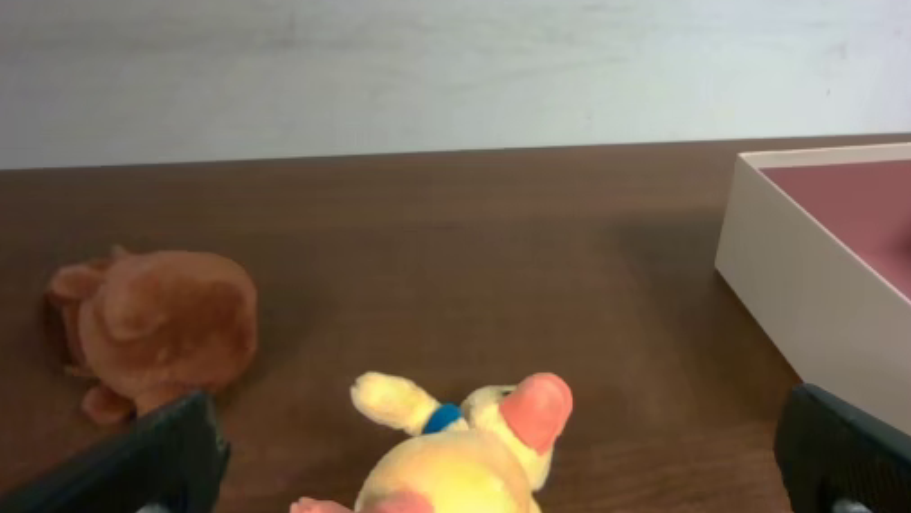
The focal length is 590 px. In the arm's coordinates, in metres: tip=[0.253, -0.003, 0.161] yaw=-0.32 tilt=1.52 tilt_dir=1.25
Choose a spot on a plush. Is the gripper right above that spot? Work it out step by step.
Plush: pixel (157, 308)
Going straight down, the gripper lands: below the image
Gap right in the image ≈ -0.173 m
Gap up in the image ≈ 0.161 m
Image right, in the arm's axes = (cos(yaw), sin(yaw)) = (cos(-0.32), sin(-0.32)) = (0.949, -0.315)
Image up, in the arm's axes = (-sin(yaw), cos(yaw)) = (0.315, 0.949)
Move = gap right × image right + gap up × image up = -0.173 × (0.949, -0.315) + 0.161 × (0.315, 0.949) = (-0.113, 0.207) m
Target = tip + move = (0.253, -0.003) + (-0.113, 0.207) = (0.140, 0.204) m
Length of the move = √((-0.113)² + 0.207²) = 0.236 m
Lined up (within 0.02 m)? 0.236 ≥ 0.02, so no
